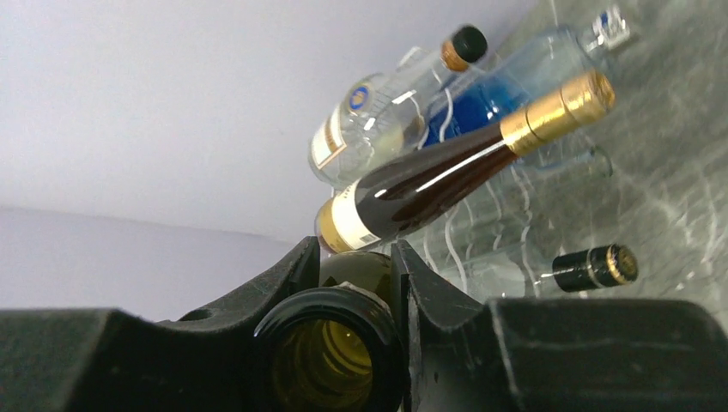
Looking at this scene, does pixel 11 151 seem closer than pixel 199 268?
Yes

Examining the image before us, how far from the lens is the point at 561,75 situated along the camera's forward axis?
315 mm

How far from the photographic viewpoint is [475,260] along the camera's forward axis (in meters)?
0.447

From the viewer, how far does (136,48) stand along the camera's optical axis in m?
0.446

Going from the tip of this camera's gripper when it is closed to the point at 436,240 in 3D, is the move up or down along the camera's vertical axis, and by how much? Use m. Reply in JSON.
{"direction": "down", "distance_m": 0.032}

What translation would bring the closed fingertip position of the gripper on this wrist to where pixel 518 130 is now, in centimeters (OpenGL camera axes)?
(10.2, 6.6, -9.2)

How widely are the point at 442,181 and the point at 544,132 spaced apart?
8.6cm

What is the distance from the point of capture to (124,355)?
0.129ft

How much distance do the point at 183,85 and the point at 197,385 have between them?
526 mm

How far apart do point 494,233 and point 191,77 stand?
0.430 meters

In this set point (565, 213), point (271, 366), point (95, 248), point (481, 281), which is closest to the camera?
point (271, 366)

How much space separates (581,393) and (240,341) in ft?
0.179

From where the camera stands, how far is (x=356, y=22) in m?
0.443

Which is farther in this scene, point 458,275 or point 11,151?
point 11,151

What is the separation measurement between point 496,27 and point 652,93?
21.8 centimetres

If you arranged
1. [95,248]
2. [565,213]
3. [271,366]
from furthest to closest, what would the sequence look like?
[95,248] > [565,213] > [271,366]

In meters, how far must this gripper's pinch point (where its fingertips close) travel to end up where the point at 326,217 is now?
0.267

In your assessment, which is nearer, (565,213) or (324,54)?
(565,213)

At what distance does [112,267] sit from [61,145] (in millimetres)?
223

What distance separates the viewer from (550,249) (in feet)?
1.183

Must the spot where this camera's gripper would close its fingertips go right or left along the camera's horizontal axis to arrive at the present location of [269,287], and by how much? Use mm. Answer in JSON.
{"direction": "left", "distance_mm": 20}

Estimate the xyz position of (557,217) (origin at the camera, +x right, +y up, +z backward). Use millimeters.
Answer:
(181, -13, -360)

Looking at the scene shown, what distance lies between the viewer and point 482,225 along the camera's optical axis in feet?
1.466

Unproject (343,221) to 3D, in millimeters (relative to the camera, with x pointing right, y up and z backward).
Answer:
(-28, -18, -385)

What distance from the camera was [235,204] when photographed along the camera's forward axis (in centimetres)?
71.7

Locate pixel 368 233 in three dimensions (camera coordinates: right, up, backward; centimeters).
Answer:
(-0.2, -2.8, -36.6)

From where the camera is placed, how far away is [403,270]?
0.358 feet
